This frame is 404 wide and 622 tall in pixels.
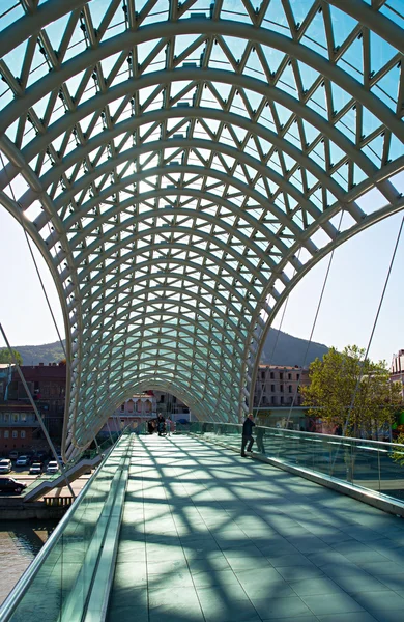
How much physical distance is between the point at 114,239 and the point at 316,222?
16.1 metres

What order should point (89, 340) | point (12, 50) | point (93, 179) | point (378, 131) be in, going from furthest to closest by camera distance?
1. point (89, 340)
2. point (93, 179)
3. point (378, 131)
4. point (12, 50)

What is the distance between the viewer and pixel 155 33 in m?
20.2

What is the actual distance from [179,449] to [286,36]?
1875cm

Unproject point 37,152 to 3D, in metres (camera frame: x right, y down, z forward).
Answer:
(-6.03, -5.80, 20.77)

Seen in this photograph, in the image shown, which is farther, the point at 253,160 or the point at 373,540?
the point at 253,160

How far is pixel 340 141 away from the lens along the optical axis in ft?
79.6

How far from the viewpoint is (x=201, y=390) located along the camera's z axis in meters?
75.4

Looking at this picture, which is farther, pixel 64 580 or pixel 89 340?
pixel 89 340

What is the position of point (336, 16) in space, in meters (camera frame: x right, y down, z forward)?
(4.87, -10.70, 20.52)

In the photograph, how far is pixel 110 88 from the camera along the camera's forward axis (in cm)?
2262

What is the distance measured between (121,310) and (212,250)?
561 inches

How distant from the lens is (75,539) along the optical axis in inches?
210

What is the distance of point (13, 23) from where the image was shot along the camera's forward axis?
14.5 meters

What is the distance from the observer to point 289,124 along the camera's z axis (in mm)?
28078

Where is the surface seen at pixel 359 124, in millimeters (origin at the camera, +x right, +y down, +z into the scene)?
(6538, -7696, 23391)

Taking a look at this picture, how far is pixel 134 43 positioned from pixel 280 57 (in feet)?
24.6

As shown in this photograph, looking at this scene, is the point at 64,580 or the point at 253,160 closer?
the point at 64,580

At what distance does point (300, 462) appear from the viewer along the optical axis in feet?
54.7

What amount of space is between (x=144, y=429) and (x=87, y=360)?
9.13 metres

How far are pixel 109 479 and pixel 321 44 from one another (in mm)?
18380

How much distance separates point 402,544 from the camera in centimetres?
862

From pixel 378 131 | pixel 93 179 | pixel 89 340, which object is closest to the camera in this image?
pixel 378 131
